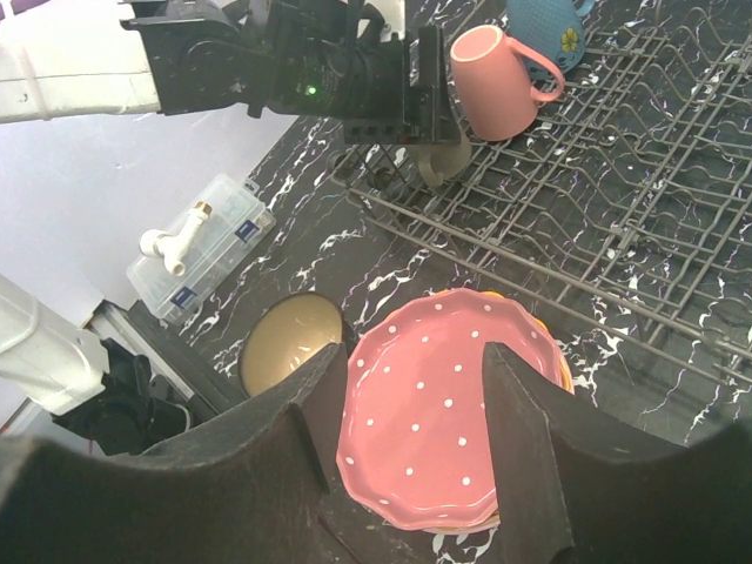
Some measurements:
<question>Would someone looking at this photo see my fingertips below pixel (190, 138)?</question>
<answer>yes</answer>
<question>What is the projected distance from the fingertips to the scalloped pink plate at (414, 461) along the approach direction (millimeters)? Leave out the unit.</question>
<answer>68</answer>
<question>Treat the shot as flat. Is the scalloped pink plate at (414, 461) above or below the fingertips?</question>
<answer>below</answer>
